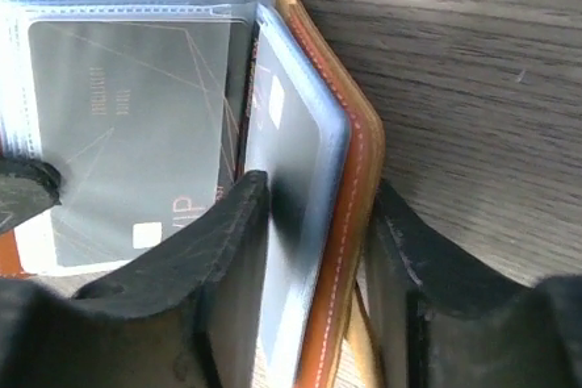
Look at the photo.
If we want the gripper farther from the black card at (139, 111), do we nudge it right or left? Right
Is advancing the gripper 3 centimeters too little to take its fingertips up to the black card at (139, 111)? Nope
